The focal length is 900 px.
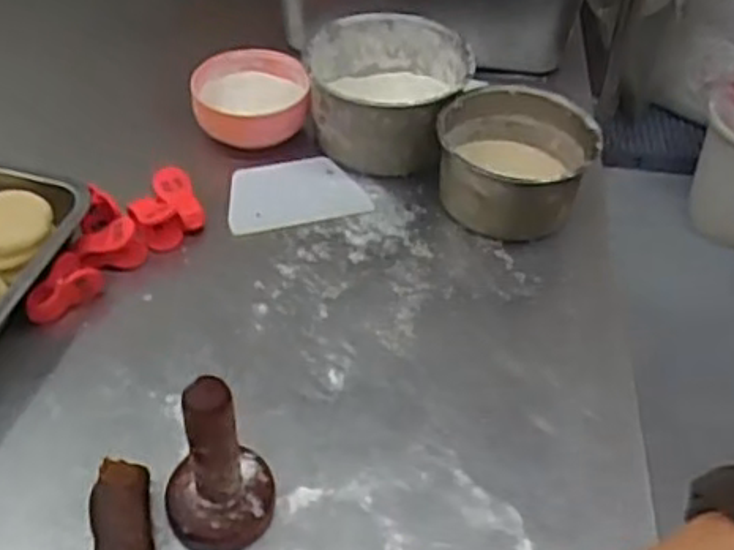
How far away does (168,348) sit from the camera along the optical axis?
0.666m

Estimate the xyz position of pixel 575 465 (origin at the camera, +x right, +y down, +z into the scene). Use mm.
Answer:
(138, 126, 615)

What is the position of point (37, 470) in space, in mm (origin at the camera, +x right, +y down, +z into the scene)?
(-221, 131, 599)

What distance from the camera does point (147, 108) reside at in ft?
3.240

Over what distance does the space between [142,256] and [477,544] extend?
347 millimetres

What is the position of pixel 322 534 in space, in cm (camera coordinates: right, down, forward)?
(-2.8, 16.3, 57.4)

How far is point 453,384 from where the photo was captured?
0.665 meters

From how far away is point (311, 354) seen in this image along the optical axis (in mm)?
669

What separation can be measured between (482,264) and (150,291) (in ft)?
0.890

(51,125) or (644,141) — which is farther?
(644,141)

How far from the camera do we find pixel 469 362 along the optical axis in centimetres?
68.1

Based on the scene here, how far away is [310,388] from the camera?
64.9 cm

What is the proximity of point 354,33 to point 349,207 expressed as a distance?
18.5 cm

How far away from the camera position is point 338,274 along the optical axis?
0.739 m

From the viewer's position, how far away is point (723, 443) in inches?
68.92

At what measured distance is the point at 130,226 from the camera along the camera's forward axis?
71.2 cm

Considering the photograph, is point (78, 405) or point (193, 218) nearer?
point (78, 405)

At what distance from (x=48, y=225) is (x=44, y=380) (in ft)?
0.418

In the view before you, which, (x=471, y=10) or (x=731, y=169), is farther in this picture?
(x=731, y=169)

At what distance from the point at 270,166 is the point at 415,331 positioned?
0.723ft

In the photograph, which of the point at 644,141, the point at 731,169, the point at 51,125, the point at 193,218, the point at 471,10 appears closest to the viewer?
the point at 193,218

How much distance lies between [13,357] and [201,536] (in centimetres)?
20.7

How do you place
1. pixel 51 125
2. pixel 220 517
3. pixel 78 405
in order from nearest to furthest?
pixel 220 517, pixel 78 405, pixel 51 125
